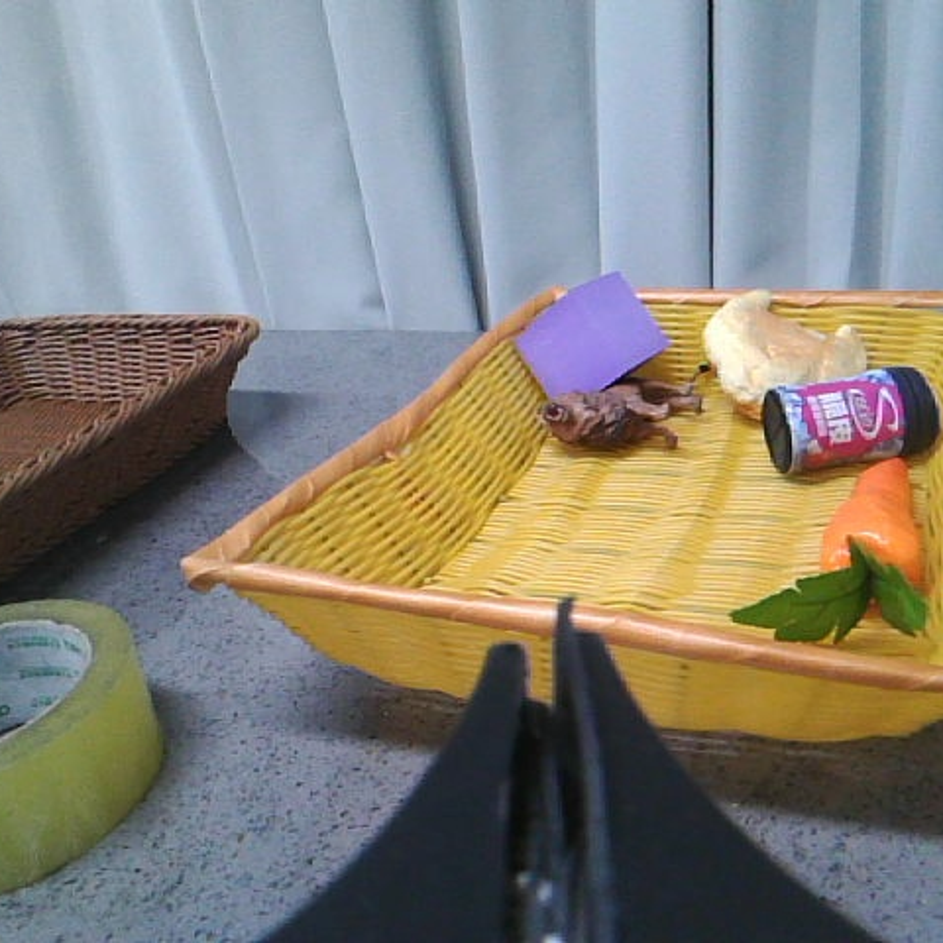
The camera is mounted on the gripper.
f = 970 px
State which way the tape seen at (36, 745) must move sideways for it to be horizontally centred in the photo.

Right

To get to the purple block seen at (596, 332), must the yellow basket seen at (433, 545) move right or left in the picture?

Right

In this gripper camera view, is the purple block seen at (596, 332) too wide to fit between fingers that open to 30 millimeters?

Yes

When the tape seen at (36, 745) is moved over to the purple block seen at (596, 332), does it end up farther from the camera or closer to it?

Farther

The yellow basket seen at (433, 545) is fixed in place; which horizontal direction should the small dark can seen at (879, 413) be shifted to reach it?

Left

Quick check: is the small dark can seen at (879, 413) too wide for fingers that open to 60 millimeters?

No

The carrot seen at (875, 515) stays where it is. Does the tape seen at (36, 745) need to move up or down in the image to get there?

Up

